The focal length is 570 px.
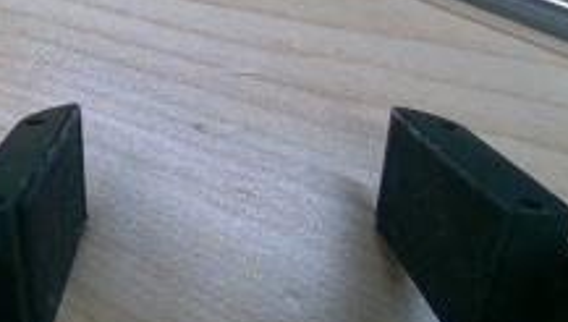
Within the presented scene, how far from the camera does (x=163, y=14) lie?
0.126m

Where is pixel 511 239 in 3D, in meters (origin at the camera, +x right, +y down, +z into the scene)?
(0.025, 0.009, 0.070)

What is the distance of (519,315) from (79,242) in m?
0.068

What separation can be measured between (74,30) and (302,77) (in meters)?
0.052

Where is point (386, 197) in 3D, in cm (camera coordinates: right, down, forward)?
(1.8, 0.7, 10.9)

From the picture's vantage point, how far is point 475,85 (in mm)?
129

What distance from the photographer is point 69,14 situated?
0.122 metres

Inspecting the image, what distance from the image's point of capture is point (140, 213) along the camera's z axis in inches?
4.11

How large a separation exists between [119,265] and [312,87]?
0.055m

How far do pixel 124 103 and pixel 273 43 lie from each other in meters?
0.036

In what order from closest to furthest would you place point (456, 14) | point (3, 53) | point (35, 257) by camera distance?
point (35, 257), point (3, 53), point (456, 14)

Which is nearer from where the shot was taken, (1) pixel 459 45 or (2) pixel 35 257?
(2) pixel 35 257

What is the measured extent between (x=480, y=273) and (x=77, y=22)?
0.314 ft

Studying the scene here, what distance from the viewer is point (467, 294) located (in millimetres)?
76

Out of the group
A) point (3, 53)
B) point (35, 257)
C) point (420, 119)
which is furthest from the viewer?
point (3, 53)

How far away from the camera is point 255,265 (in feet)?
0.341

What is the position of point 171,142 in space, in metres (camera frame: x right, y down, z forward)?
(-0.023, -0.004, 0.112)

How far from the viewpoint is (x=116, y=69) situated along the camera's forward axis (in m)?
0.118

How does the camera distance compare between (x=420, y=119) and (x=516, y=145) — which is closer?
(x=420, y=119)

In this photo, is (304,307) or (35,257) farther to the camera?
(304,307)

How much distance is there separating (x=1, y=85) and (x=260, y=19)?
5.9 cm

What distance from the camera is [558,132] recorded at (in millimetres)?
127

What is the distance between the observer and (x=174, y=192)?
0.352 feet
